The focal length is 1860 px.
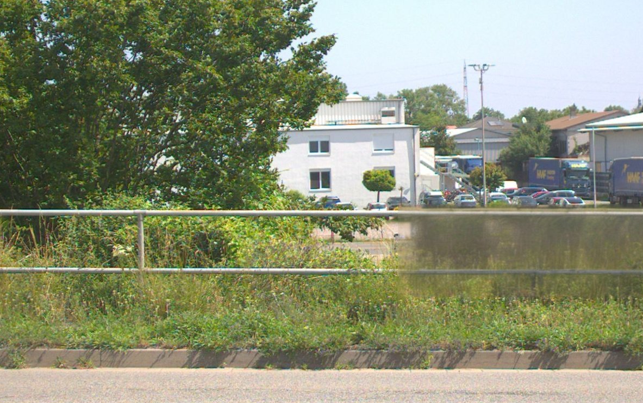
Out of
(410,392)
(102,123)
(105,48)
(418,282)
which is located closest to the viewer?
(410,392)

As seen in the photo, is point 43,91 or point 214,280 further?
point 43,91

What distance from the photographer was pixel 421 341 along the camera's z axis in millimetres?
16076

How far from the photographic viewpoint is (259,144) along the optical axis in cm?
2342

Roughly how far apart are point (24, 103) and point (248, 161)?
3.24 metres

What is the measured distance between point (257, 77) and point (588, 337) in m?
7.08

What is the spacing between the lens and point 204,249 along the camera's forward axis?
20.4 m

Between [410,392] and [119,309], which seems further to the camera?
[119,309]

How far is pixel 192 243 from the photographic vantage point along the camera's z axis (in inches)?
812

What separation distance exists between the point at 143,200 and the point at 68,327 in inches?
174

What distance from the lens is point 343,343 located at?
1605 cm

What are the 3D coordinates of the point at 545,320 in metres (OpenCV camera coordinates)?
(2.25, 1.18, 18.62)

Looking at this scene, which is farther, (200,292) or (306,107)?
(306,107)

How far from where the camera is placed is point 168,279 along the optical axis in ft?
62.7

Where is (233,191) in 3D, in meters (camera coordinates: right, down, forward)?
(-1.07, -0.12, 22.88)

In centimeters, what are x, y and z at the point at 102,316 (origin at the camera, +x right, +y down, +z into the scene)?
(-226, 118, 1929)

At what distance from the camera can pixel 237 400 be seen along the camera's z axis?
13.2 metres

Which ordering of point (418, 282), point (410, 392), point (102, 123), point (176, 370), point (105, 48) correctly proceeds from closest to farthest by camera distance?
point (410, 392), point (176, 370), point (418, 282), point (105, 48), point (102, 123)

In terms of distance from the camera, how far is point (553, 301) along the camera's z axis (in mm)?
19143

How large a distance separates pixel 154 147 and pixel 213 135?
777 mm

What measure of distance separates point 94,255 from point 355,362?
5.14 metres

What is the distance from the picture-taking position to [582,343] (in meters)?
16.1

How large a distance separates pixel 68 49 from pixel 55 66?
2018 millimetres
